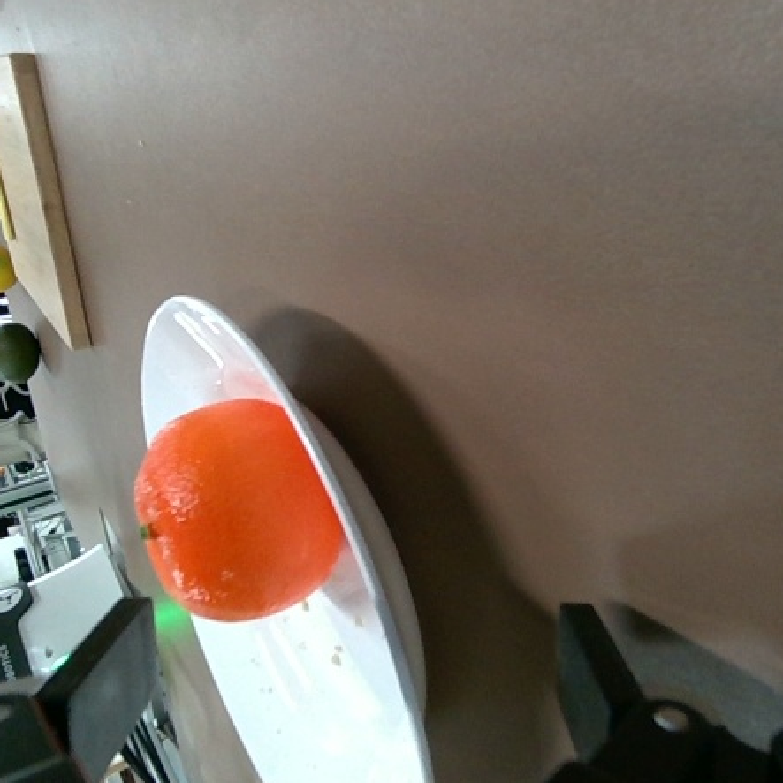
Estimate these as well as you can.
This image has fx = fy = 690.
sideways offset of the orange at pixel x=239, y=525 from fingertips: left 1.5 inches
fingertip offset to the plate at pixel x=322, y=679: left 0.9 inches; down 3.3 inches; forward 4.4 inches
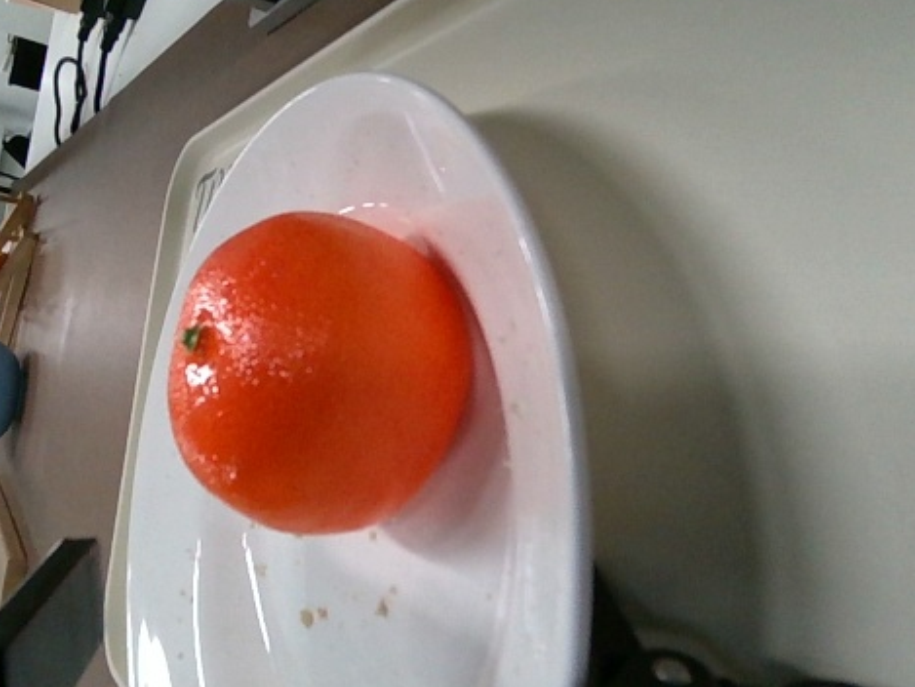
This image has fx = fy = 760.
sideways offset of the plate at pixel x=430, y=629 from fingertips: right 0.9 inches
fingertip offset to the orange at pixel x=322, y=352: left 0.0 inches; up 1.9 inches; back 0.3 inches
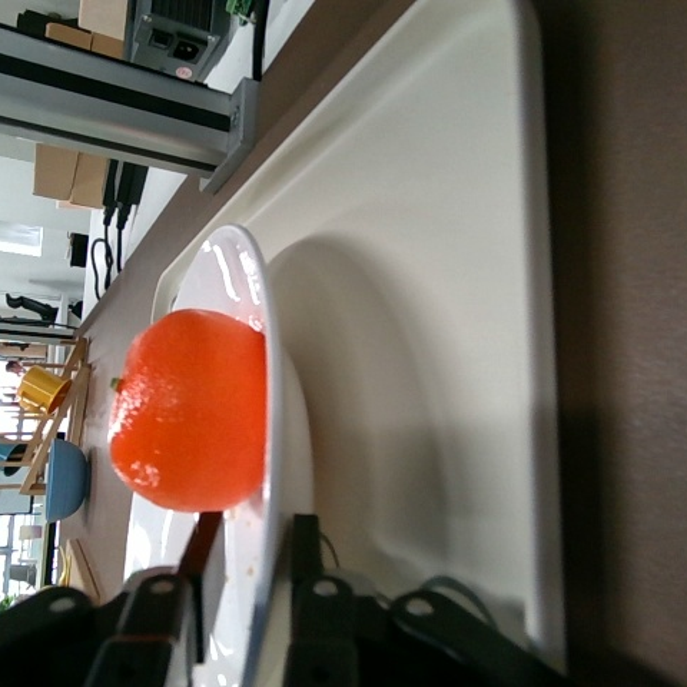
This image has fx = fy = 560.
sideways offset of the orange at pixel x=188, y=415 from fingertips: left 0.8 inches
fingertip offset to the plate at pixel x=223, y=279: left 0.7 inches; up 3.1 inches; forward 2.6 inches
